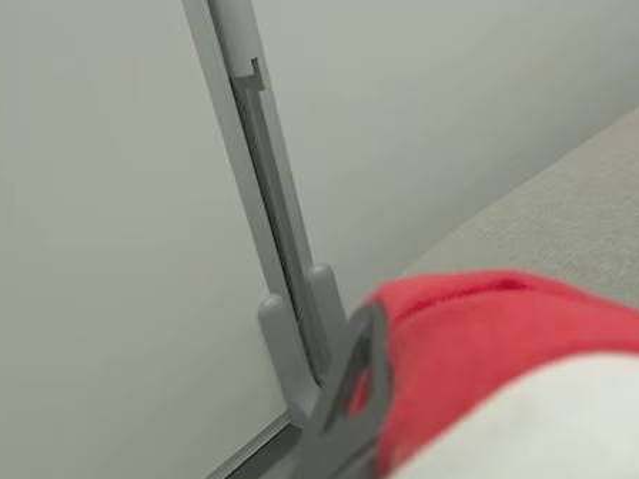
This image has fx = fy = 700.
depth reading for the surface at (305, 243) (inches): 33.1
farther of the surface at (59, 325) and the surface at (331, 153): surface at (331, 153)
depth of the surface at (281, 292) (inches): 32.9
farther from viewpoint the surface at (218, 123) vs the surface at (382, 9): surface at (382, 9)
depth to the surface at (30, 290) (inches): 24.9
